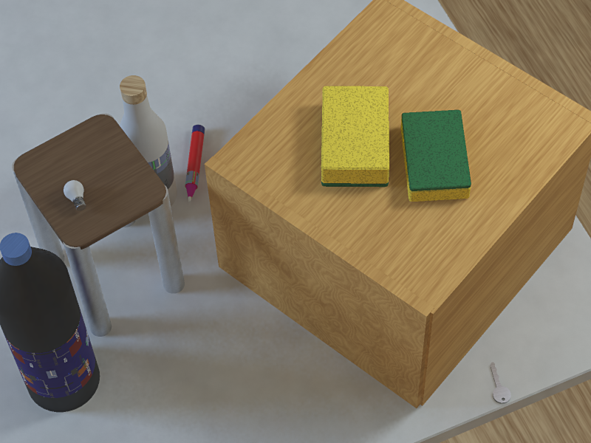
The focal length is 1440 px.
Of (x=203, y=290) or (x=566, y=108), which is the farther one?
(x=203, y=290)

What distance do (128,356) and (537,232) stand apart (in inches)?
20.13

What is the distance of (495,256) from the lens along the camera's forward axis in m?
1.59

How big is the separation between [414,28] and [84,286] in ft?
1.62

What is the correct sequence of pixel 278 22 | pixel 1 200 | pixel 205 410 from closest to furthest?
pixel 205 410 → pixel 1 200 → pixel 278 22

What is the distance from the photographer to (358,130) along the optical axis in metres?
1.60

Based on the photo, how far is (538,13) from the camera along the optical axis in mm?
3045

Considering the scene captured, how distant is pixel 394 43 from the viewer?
5.596 feet

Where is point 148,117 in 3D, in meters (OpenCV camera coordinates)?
(-0.174, -0.124, 1.718)

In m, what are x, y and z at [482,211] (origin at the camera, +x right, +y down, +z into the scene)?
(0.204, -0.011, 1.579)

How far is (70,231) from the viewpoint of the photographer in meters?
1.60

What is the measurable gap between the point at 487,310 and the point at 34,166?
1.813 ft

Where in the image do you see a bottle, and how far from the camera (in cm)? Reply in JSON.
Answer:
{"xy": [45, 326], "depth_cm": 153.8}

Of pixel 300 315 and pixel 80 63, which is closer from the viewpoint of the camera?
pixel 300 315

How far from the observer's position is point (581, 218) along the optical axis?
277.3 centimetres

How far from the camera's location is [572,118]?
1642 millimetres

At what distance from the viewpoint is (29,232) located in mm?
1848

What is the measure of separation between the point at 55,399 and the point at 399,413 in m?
0.40
